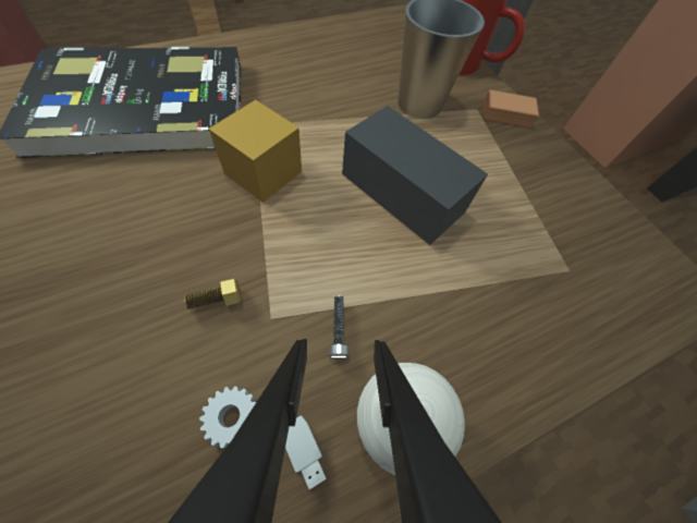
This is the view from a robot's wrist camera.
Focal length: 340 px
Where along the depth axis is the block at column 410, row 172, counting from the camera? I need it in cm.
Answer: 28.4 centimeters.
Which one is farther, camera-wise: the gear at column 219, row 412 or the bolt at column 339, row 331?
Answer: The bolt.
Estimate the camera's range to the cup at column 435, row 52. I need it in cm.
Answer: 32.7 centimeters.
